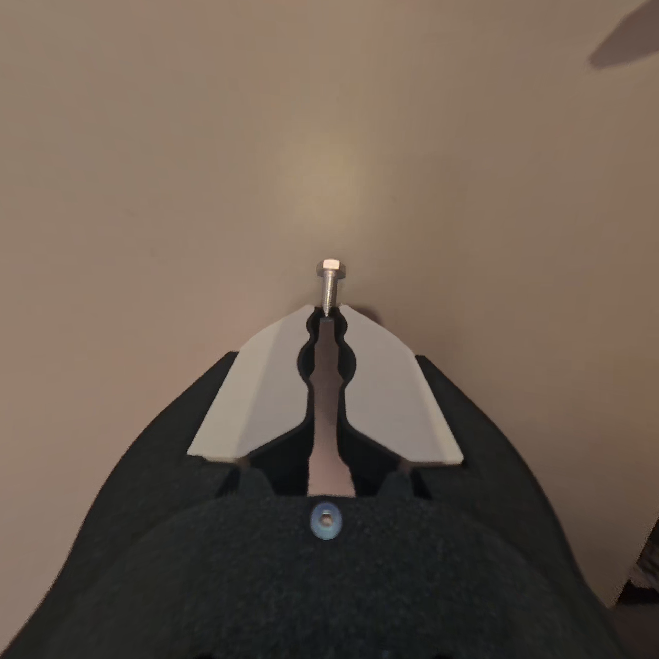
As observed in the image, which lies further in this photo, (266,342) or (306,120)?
(306,120)

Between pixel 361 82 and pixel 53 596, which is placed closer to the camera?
pixel 53 596

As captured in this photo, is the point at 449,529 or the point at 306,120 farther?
the point at 306,120

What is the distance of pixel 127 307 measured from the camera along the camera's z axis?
161 millimetres

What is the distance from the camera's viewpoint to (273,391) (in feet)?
0.26

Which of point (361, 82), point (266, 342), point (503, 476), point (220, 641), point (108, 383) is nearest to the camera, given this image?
point (220, 641)

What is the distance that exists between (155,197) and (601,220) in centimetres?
23.8

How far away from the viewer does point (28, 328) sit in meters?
0.16

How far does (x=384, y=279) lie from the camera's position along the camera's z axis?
0.16 metres

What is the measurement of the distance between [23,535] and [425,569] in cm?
29.8

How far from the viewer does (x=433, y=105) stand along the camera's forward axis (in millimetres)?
137

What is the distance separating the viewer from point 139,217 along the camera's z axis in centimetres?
15.0

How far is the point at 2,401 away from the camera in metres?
0.17

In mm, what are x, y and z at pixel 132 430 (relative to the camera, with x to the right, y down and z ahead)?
(-126, 65, 178)

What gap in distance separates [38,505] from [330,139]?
0.30 meters

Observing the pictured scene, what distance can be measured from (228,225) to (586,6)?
197 millimetres

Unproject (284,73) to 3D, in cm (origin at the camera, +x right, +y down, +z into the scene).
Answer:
(-2.2, -12.4, 13.4)

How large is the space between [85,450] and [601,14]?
366 millimetres

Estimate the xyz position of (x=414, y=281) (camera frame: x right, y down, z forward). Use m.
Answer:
(0.048, -0.027, 0.156)

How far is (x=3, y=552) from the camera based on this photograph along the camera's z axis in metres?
0.20

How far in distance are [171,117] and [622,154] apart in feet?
0.75

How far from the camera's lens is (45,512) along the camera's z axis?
192 mm

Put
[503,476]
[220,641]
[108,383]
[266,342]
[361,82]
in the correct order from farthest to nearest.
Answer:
1. [108,383]
2. [361,82]
3. [266,342]
4. [503,476]
5. [220,641]
